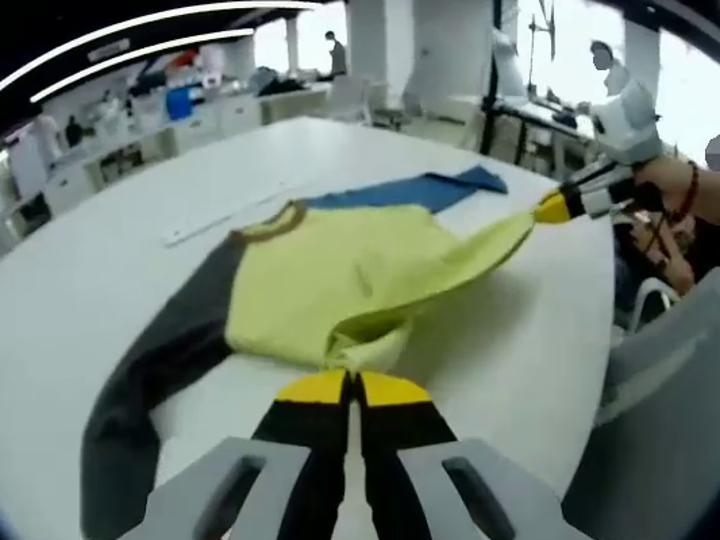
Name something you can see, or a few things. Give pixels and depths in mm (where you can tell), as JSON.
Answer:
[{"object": "big white table", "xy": [56, 299]}, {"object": "thin pale strip", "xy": [224, 211], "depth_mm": 458}, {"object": "blue sleeve", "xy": [419, 188], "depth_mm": 507}, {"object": "dark grey sleeve", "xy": [150, 366], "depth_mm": 208}, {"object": "grey chair", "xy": [677, 392]}]

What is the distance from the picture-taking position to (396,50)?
3.296 meters

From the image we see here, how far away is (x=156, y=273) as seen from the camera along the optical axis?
1.090ft

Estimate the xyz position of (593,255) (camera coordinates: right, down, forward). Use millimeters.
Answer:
(375, -15, 346)

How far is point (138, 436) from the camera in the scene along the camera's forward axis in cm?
15.8

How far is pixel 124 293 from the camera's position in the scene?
0.298m

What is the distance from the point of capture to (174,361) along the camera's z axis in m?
0.225

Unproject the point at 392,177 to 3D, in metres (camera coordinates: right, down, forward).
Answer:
(0.066, -0.184, 0.551)

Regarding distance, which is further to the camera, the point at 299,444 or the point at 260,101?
the point at 260,101

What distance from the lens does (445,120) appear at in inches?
163.80

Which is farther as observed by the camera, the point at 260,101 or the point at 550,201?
the point at 260,101

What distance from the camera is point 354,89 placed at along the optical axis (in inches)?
88.80

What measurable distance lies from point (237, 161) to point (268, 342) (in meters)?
0.594

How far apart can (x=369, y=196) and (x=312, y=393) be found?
0.423 m

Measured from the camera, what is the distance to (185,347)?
0.784 feet

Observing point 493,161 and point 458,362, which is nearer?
point 458,362

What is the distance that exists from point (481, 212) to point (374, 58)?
4.261 meters

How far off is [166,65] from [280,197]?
6386 millimetres
